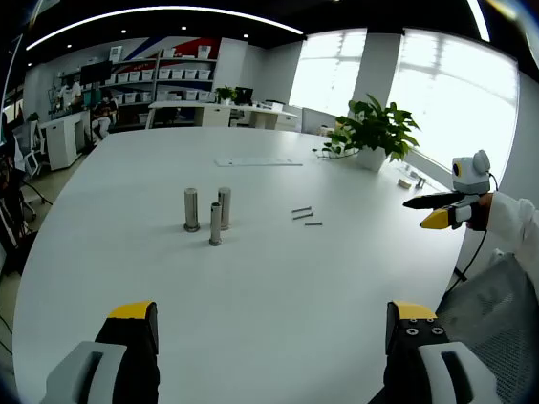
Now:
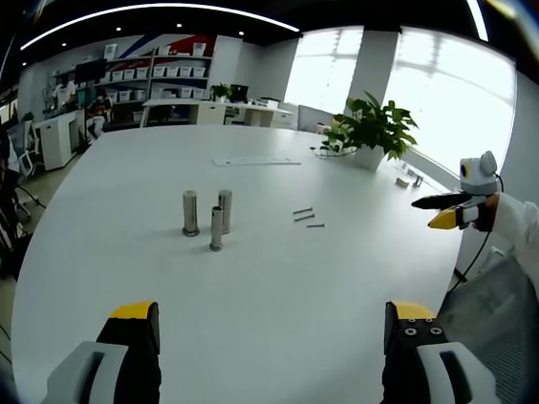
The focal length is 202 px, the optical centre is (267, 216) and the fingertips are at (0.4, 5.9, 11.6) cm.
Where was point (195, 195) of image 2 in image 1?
[196, 192]
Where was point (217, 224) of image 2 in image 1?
[216, 219]
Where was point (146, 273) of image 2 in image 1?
[146, 267]
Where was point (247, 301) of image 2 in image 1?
[244, 295]
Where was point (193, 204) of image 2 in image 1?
[194, 201]
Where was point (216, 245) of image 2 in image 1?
[215, 240]
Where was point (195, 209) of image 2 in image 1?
[196, 206]
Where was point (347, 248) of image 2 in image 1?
[347, 247]
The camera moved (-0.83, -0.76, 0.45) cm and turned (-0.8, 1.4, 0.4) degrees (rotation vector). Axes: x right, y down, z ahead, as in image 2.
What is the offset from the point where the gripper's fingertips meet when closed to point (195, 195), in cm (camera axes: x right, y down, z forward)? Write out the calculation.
Match in image 1: (196, 192)
Lens distortion: small
With the camera's turn undone = (196, 192) rotated by (0.8, -1.4, -0.4) degrees = (190, 189)
Parallax in y = 189 − 195 = -6 px, too small to triangulate
Estimated depth ≈ 25.6 cm
Right of the camera ≈ -9.6 cm
Down from the camera ≈ -2.9 cm
From the fingertips = (right, down, depth) − fingertips = (-9.6, -2.9, 25.6) − (0.4, 5.9, 11.6) = (-10.0, -8.8, 14.0) cm
Between the fingers? no
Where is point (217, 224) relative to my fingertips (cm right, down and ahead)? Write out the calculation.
Match in image 1: (216, 219)
Lens distortion: small
With the camera's turn undone = (216, 219) rotated by (0.8, -1.4, -0.4) degrees = (211, 217)
Parallax in y = 217 − 224 = -7 px, too small to triangulate
Estimated depth ≈ 24.7 cm
Right of the camera = (x − centre x) × depth / focal length = (217 − 267) × 24.7 / 202 = -6.1 cm
Down from the camera = (y − centre y) × depth / focal length = (224 − 216) × 24.7 / 202 = 1.0 cm
From the fingertips = (right, down, depth) − fingertips = (-6.1, 1.0, 24.7) − (0.4, 5.9, 11.6) = (-6.5, -4.9, 13.1) cm
Between the fingers? no
